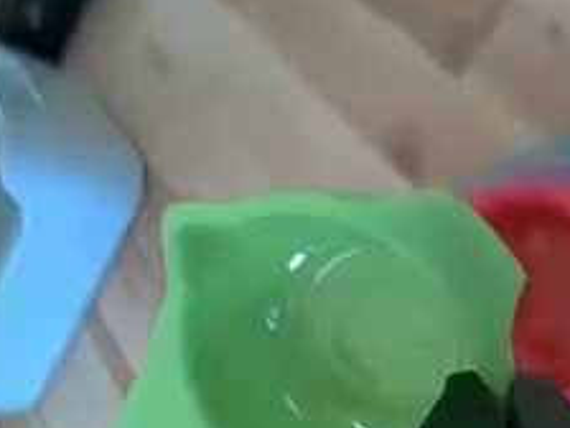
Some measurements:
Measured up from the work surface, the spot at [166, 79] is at 0.0 centimeters.
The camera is 24.8 centimeters above the work surface.
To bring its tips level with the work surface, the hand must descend 15.6 centimeters.
